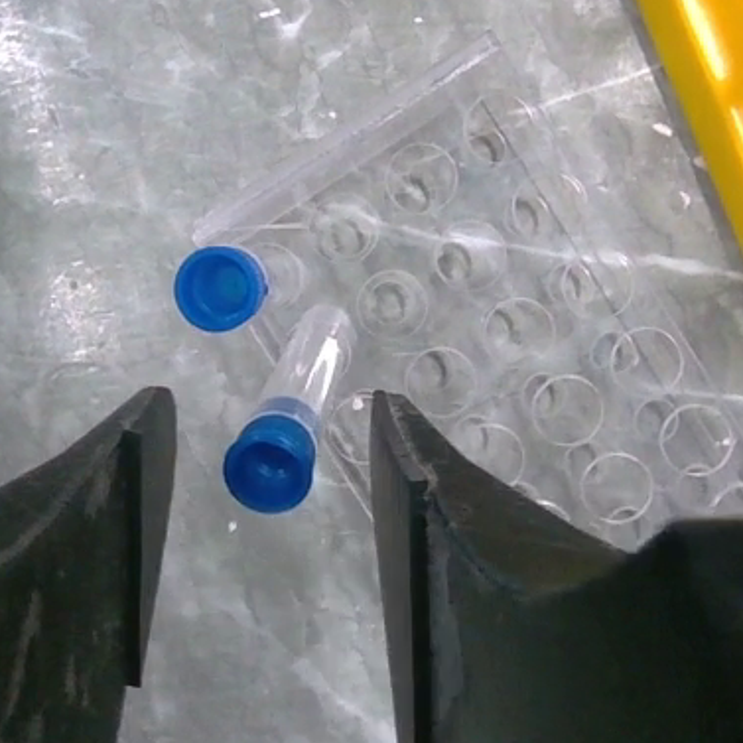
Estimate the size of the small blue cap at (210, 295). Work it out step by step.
Physical size ≈ 1.3 cm
Opposite edges: (187, 319), (251, 255)
Size in the image = √((251 − 187)² + (319 − 255)²) = 91 px
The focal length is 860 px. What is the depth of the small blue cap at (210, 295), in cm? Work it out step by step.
Distance = focal length × physical size / size in the image = 860 × 1.3 / 91 = 12.3 cm
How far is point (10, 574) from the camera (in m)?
0.076
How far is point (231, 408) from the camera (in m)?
0.215
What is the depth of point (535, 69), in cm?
20.6
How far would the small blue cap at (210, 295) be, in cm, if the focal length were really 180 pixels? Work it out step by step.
Distance = focal length × physical size / size in the image = 180 × 1.3 / 91 = 2.6 cm
